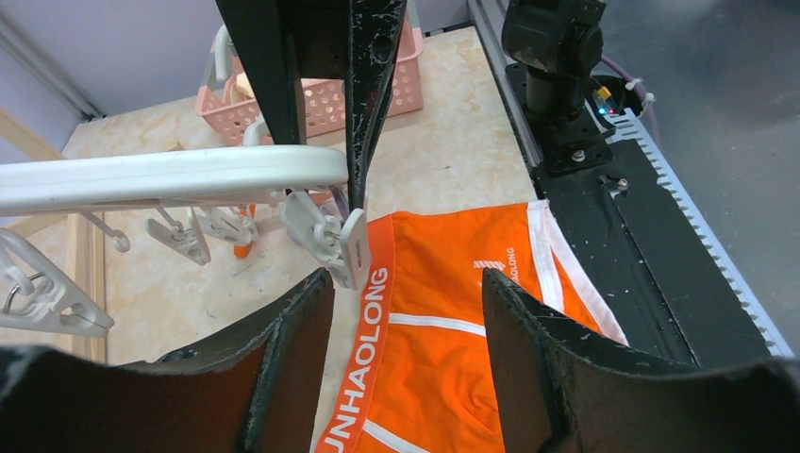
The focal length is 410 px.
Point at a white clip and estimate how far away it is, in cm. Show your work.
Location: (334, 243)
Endpoints: (313, 255), (358, 209)
Size in pixels = √((358 - 313)² + (255 - 209)²) = 64 px
Real size ≈ 2.5 cm
Depth = focal length · real size / size in pixels = 410 · 2.5 / 64 = 16.0 cm
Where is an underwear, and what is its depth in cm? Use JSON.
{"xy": [415, 401], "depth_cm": 33.1}
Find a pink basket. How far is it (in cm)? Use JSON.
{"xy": [228, 118], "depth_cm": 51.1}
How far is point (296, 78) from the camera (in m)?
0.16
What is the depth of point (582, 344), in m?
0.08
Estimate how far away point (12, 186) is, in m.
0.11
